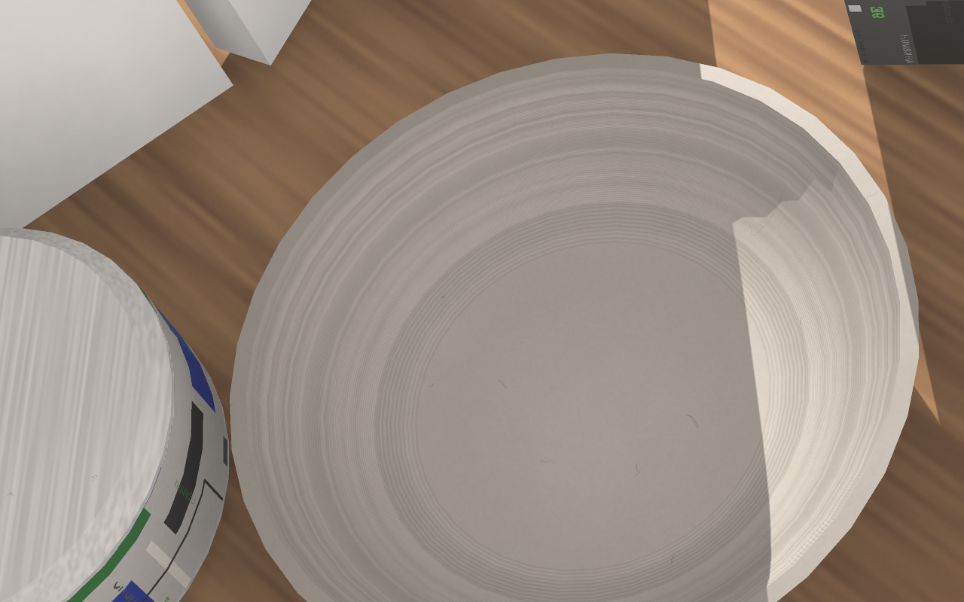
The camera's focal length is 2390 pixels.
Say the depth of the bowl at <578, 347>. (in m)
0.428 m
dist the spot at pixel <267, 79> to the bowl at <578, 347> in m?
0.097 m
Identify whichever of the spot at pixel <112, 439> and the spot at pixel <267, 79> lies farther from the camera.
the spot at pixel <267, 79>
